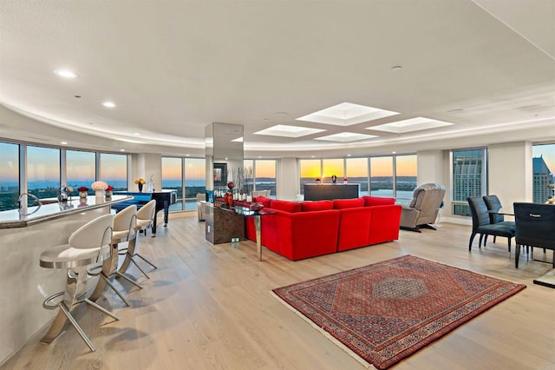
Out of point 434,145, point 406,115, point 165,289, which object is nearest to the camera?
point 165,289

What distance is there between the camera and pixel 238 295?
3188 mm

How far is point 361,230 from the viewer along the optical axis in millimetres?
5168

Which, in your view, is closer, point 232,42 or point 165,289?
point 232,42

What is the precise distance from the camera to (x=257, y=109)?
4746 mm

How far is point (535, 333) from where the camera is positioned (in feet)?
7.80

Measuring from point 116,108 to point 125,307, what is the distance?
10.8 feet

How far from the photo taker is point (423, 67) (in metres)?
2.98

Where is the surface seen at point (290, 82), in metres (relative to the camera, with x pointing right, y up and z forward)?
(0.17, 1.30, 3.42)

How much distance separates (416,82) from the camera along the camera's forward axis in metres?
3.43

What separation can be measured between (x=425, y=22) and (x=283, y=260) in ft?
12.0

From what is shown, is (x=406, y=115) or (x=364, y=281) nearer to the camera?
(x=364, y=281)

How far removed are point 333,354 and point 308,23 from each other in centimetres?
261

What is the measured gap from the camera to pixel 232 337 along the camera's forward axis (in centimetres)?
236

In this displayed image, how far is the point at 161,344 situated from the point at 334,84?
3370 mm

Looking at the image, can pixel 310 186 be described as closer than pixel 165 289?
No

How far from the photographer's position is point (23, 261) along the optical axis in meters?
2.27

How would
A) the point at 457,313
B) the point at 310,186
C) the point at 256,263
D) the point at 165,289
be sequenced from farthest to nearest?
the point at 310,186 > the point at 256,263 > the point at 165,289 > the point at 457,313

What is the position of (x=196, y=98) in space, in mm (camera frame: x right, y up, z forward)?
(-1218, 1296, 4062)

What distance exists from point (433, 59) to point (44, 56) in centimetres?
386

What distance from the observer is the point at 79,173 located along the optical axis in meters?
7.79

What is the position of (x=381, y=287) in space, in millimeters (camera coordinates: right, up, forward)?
(1300, -1279, 3365)

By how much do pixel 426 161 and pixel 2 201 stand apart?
10858 millimetres
